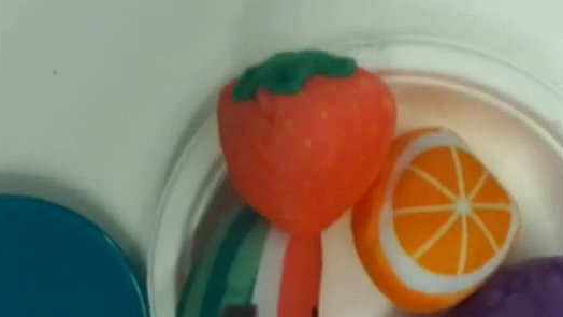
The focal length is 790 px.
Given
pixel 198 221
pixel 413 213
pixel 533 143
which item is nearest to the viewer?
pixel 413 213

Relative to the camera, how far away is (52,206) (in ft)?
0.957

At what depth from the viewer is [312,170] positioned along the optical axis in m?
0.223

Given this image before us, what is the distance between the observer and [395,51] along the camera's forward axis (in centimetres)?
27.9

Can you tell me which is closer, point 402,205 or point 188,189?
point 402,205

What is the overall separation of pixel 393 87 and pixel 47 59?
0.125 m

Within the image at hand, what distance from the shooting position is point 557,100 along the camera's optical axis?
10.71 inches

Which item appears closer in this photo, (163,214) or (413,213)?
(413,213)

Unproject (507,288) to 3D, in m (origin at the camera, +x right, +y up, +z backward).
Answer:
(0.071, -0.041, -0.243)

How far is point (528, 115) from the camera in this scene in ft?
0.896

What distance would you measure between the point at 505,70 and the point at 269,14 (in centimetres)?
8.5

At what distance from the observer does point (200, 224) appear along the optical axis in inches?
11.62

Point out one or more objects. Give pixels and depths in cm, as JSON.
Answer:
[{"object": "dish", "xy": [20, 312], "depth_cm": 30.3}, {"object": "plate", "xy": [557, 190], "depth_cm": 28.0}]

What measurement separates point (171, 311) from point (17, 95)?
0.098 meters

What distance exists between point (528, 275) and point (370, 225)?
53 mm

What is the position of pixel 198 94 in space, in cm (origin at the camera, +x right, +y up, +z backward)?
(-3.0, 2.3, -28.9)

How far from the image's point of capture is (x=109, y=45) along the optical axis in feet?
0.950

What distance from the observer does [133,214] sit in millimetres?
300
